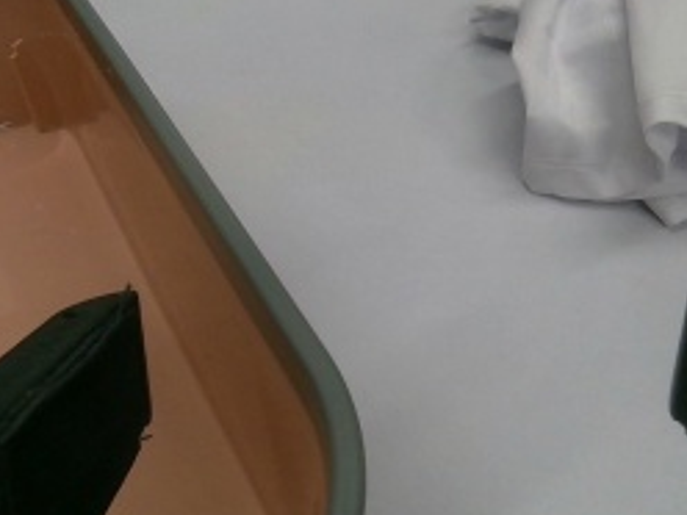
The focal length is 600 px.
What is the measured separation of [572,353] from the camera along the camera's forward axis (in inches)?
7.88

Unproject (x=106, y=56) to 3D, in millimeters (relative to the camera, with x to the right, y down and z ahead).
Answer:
(-58, -49, 150)

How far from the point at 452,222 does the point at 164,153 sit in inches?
5.45

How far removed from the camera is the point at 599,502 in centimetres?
16.6

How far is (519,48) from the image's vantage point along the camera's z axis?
24.7cm

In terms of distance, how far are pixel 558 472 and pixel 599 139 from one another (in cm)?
13.2

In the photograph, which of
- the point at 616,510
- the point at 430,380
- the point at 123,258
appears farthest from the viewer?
the point at 123,258

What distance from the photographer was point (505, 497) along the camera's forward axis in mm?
167

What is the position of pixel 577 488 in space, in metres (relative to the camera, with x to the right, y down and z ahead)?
(0.067, 0.066, 0.169)

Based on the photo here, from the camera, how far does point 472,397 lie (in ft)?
0.617

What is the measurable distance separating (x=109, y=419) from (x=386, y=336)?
5.15 inches

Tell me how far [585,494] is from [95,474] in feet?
0.464

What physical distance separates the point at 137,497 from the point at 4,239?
119mm

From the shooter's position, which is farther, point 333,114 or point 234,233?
point 333,114

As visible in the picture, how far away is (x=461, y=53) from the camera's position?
326mm

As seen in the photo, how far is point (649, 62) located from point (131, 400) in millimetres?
217

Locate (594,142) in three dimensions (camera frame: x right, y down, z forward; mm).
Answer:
(98, -45, 237)

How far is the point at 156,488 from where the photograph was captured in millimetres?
165

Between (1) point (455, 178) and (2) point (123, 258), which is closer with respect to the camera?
(2) point (123, 258)

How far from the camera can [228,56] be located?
1.043 ft

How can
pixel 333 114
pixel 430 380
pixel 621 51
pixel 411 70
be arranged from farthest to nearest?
pixel 411 70 > pixel 333 114 > pixel 621 51 > pixel 430 380

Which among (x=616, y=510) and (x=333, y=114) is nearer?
(x=616, y=510)

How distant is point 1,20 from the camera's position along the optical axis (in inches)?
9.22
